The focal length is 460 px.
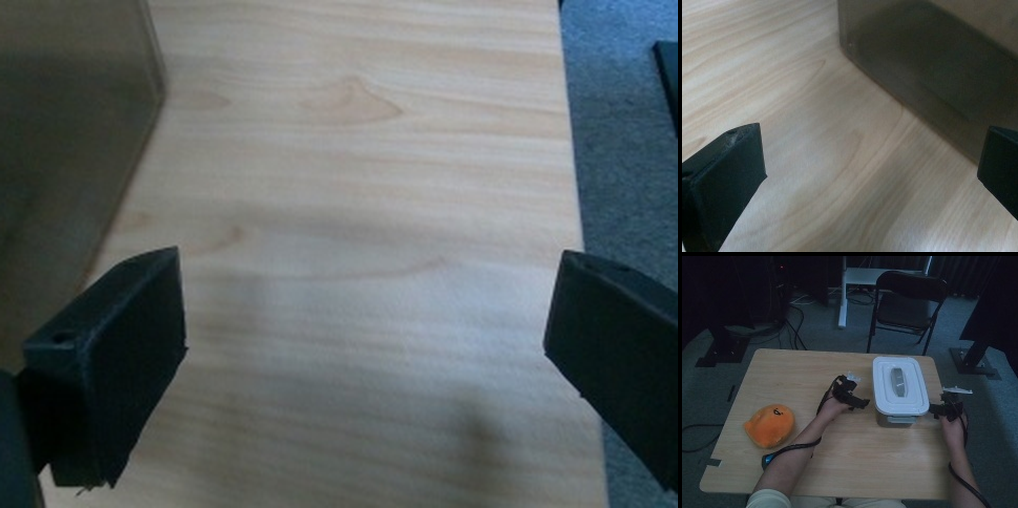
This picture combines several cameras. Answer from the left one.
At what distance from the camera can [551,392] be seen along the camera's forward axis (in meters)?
0.125

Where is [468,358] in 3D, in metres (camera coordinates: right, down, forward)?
(0.036, 0.029, 0.129)

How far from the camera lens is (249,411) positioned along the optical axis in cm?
12.2

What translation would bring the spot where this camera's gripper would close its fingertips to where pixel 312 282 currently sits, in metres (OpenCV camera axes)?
(-0.012, 0.002, 0.028)

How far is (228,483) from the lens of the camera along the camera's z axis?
0.114 meters

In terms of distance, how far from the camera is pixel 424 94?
0.592 ft

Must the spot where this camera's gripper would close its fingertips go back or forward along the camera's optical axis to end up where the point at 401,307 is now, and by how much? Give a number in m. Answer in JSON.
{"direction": "forward", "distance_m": 0.024}

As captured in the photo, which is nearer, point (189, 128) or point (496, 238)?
point (496, 238)

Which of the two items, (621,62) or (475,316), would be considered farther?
(621,62)

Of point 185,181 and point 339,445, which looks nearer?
point 339,445

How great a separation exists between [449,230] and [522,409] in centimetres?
5.7

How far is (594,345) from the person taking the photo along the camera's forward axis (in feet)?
0.262

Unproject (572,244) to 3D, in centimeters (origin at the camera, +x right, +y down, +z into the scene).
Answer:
(7.3, -0.3, 14.7)

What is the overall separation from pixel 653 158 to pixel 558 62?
0.958 meters

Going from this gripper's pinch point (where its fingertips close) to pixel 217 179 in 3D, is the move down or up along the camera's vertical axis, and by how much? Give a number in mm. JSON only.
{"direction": "up", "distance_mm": 33}

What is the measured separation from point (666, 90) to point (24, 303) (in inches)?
50.73

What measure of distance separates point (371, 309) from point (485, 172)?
66mm

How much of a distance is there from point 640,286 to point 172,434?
0.110 m

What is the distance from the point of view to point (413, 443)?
11.8 centimetres

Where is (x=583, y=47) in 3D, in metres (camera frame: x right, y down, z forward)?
(0.589, -0.499, 1.129)

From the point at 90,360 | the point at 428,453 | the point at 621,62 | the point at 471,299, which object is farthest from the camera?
the point at 621,62

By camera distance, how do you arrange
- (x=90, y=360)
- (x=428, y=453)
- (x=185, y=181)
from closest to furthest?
(x=90, y=360) < (x=428, y=453) < (x=185, y=181)

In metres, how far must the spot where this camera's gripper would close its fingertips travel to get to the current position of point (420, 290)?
0.034

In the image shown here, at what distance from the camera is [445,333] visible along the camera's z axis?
0.436ft

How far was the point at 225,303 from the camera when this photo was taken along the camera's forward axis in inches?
5.41

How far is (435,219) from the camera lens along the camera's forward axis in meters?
0.152
